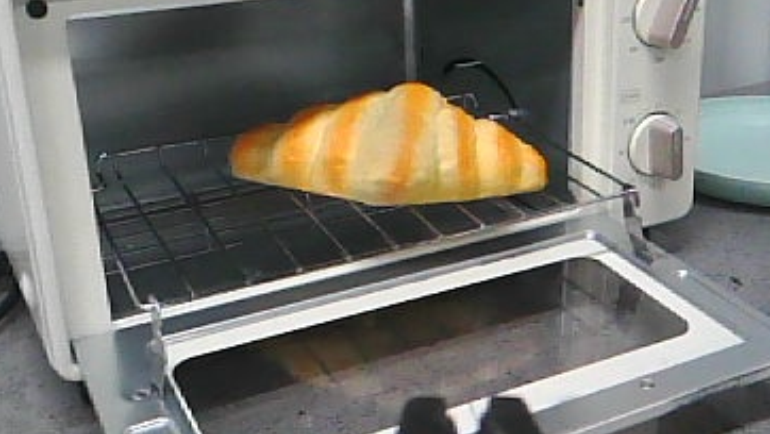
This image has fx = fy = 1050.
[INFO] the bread at (390, 147) maximum length: 145mm
[INFO] the bread at (390, 147) distance from viewpoint: 483mm
